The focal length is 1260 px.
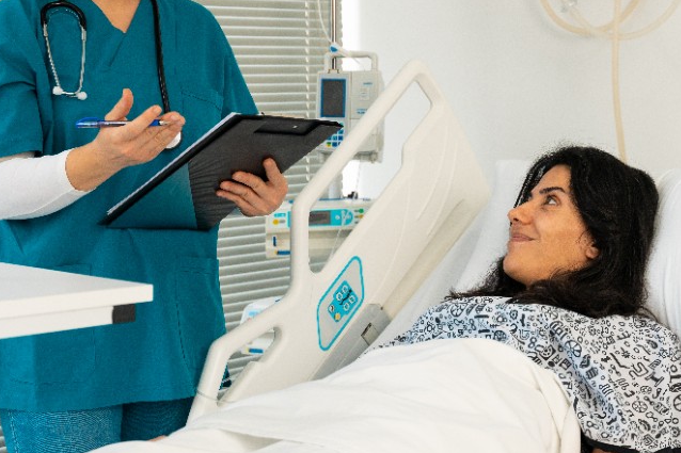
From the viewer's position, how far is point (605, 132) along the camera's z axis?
289 centimetres

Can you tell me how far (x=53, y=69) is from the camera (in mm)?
2150

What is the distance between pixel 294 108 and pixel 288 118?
62.3 inches

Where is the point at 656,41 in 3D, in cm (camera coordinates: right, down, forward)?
(70, -41, 278)

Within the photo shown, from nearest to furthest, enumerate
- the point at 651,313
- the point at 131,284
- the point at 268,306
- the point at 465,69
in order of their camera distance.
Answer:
the point at 131,284
the point at 651,313
the point at 268,306
the point at 465,69

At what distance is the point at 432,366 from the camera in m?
1.77

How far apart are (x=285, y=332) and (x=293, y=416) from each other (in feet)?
1.72

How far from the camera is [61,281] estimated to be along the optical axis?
1.68 meters

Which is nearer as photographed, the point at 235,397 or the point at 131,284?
the point at 131,284

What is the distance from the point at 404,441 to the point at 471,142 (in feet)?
5.60

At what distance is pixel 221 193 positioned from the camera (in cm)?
214

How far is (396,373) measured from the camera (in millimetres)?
1768

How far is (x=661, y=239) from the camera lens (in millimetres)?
2089

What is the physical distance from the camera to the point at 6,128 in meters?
2.05

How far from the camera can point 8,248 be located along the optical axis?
2.18m

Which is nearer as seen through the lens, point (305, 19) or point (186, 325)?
point (186, 325)

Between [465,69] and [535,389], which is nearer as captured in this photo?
[535,389]

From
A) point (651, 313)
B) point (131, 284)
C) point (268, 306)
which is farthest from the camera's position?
point (268, 306)

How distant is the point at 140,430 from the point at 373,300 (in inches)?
19.0

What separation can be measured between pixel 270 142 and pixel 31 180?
38cm

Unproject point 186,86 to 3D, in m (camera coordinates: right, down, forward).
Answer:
(-0.28, -0.26, 2.33)

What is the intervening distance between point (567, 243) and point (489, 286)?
0.16 metres

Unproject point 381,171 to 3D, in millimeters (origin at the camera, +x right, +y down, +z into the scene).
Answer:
(114, -154, 3494)
